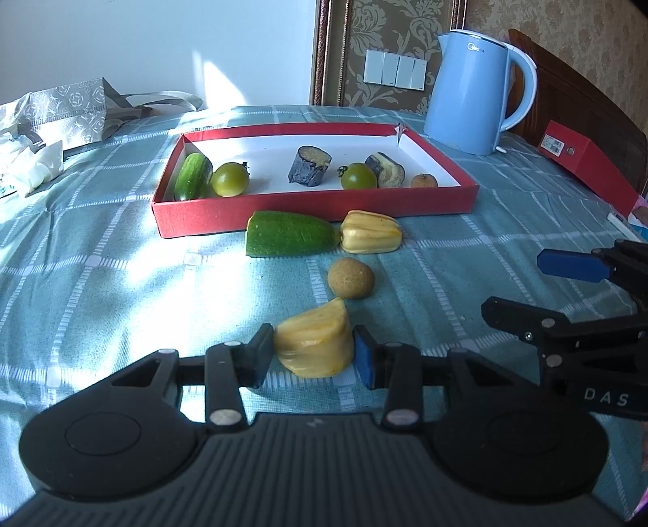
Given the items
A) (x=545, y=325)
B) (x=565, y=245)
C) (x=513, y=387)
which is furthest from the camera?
(x=565, y=245)

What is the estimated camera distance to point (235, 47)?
1.978ft

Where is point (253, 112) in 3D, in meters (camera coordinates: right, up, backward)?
(-0.119, 0.284, -0.535)

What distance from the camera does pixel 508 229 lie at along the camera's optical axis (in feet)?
0.943

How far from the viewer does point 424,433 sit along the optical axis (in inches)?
2.16

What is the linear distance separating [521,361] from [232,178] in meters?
0.278

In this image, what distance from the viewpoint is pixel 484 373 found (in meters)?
0.078

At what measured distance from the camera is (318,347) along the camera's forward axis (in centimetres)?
13.3

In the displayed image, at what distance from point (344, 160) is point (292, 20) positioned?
1.668 ft

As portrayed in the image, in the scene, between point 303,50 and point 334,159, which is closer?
point 334,159

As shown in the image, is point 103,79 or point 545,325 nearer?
point 545,325

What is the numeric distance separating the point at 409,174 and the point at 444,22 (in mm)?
608

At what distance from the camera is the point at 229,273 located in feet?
0.694

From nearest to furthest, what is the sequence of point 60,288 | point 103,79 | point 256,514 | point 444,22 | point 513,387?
1. point 256,514
2. point 513,387
3. point 60,288
4. point 103,79
5. point 444,22

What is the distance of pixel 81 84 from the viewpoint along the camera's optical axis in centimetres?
33.2

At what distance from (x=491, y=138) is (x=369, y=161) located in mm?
346

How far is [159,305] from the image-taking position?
18.1cm

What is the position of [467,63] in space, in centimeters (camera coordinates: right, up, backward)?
(26.9, 34.2, -40.0)

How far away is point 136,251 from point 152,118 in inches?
17.95

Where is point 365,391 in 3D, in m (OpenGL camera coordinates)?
(0.028, -0.072, -0.150)

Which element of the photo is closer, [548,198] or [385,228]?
[385,228]

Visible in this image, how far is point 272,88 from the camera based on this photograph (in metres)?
0.693

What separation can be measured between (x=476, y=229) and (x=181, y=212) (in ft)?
0.917
